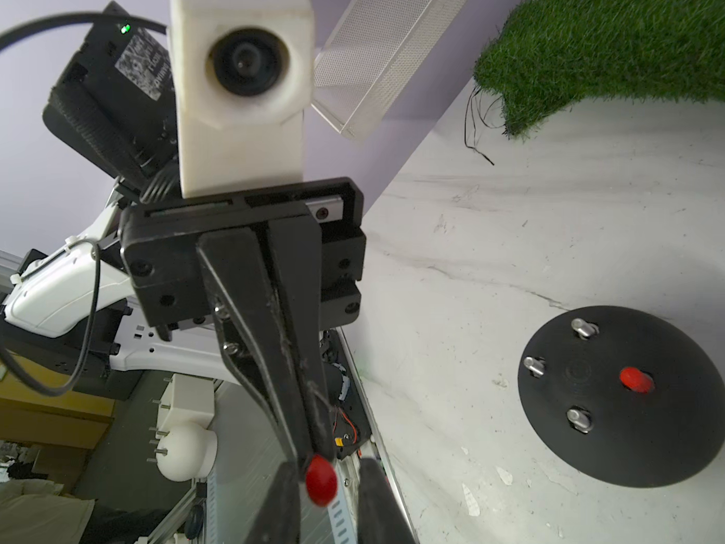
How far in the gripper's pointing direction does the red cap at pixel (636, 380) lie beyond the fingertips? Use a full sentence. The forward offset of the red cap at pixel (636, 380) from the gripper's fingertips along the gripper's axis is 10.0 cm.
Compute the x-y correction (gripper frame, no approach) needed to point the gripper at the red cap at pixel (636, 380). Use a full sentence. In the tool frame, pointing the fingers straight at the red cap at pixel (636, 380) calls for a shift of 18.5 cm to the right and 5.5 cm down.
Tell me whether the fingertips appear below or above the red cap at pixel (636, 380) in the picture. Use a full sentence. The fingertips appear below the red cap at pixel (636, 380) in the picture.
